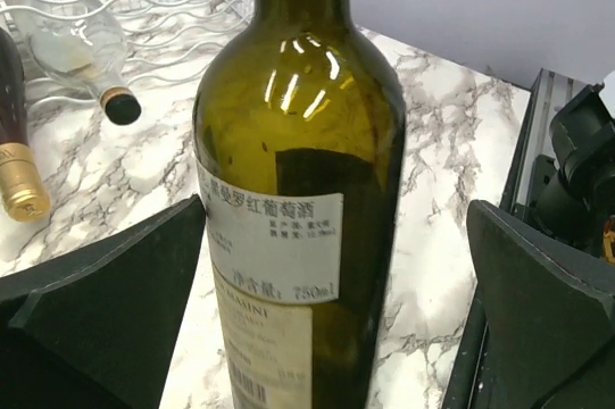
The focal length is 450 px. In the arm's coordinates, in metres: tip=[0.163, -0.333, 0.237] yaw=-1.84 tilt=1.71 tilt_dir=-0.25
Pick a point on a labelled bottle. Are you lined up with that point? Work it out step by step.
Labelled bottle: at (82, 52)
Where the gripper would land if it went straight down: (334, 210)
Gap right in the image ~ -0.254 m
Gap up in the image ~ 0.317 m
Image right, in the arm's axes = (cos(yaw), sin(yaw)) = (cos(-1.84), sin(-1.84)) = (-0.266, -0.964)
Image up, in the arm's axes = (-sin(yaw), cos(yaw)) = (0.964, -0.266)
Move = gap right * image right + gap up * image up = -0.254 * (-0.266, -0.964) + 0.317 * (0.964, -0.266) = (0.373, 0.161) m
Goal = tip + move = (0.163, -0.333) + (0.373, 0.161) = (0.536, -0.172) m
Length of the move = sqrt(0.373**2 + 0.161**2) = 0.406 m
Lined up (within 0.02 m)? 0.406 >= 0.02, so no
